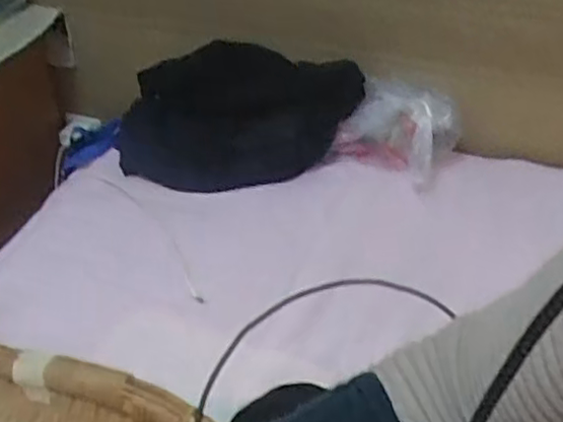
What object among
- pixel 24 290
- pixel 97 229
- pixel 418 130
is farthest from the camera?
pixel 418 130

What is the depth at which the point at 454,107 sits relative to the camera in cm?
106.2

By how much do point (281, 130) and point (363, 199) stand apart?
0.643 ft

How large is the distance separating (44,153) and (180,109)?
305mm

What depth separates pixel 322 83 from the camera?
3.443ft

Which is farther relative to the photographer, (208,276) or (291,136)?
(291,136)

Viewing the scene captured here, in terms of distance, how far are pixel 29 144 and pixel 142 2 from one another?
1.072ft

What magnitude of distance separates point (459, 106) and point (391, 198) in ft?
0.615

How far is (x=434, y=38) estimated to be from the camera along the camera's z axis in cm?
109.5

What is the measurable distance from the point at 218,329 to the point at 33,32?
641 mm

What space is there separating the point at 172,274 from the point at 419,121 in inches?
17.94

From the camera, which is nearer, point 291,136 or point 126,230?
point 126,230

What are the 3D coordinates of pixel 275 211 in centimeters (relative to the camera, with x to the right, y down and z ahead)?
(-0.9, 0.1, 97.4)

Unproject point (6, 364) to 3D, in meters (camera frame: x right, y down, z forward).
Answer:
(-0.279, 0.156, 0.687)

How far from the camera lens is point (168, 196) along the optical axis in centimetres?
100.8

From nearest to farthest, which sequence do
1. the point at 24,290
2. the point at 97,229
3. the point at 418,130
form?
the point at 24,290, the point at 97,229, the point at 418,130

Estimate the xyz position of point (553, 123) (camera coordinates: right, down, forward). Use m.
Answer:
(0.441, -0.142, 1.107)

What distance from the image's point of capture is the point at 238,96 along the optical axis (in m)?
1.082

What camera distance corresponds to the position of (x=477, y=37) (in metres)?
1.130

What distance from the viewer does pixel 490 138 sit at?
1108mm

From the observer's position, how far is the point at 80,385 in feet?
2.026

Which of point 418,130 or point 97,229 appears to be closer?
point 97,229

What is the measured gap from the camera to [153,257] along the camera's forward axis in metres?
0.910
